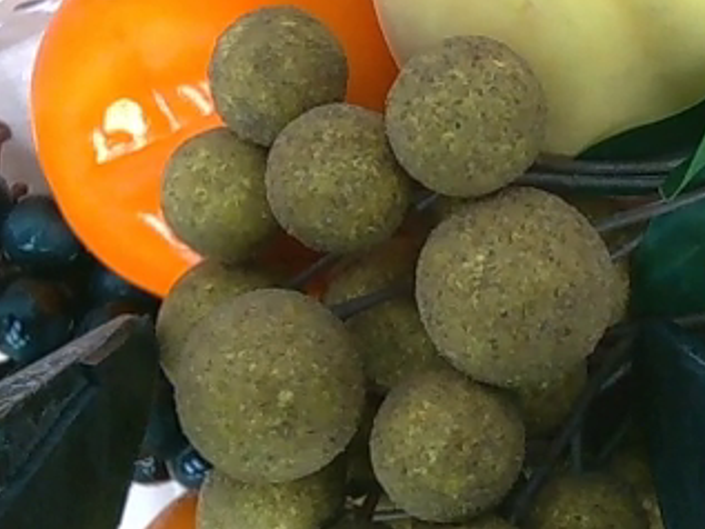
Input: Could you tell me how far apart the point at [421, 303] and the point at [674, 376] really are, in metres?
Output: 0.04
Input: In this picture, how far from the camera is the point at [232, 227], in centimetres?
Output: 13
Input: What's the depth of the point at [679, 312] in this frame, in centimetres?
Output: 13
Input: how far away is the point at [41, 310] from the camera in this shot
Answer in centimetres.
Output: 19
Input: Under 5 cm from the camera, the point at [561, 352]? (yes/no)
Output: no
